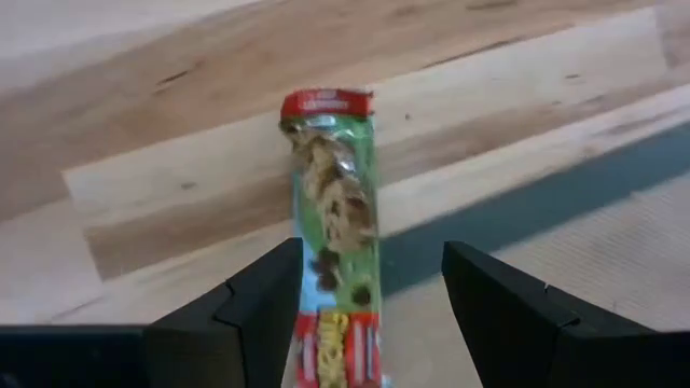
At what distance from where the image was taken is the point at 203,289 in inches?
5.90

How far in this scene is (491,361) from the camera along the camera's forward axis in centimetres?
7.7

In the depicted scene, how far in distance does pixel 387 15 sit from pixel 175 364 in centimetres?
17.2

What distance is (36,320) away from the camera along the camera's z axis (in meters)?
0.137

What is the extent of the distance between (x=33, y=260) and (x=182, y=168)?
0.066 meters

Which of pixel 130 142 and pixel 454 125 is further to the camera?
pixel 454 125

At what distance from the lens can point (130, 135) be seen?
0.144 metres

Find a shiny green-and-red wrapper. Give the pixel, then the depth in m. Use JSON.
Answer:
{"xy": [336, 243], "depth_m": 0.146}

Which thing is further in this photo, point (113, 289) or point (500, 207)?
point (500, 207)

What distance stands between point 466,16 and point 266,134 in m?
0.117

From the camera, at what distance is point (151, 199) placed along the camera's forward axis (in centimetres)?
14.6

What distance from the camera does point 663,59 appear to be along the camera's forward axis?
20.3cm

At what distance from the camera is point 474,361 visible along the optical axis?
0.278 ft

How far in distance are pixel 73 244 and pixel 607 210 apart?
10.33 inches

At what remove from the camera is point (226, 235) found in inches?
5.98

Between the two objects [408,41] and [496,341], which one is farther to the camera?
[408,41]

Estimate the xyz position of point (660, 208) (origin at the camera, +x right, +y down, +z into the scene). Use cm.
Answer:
(18.3, 0.6, 20.2)

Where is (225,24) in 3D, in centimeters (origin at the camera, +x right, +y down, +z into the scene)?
(-5.4, -7.6, 15.2)
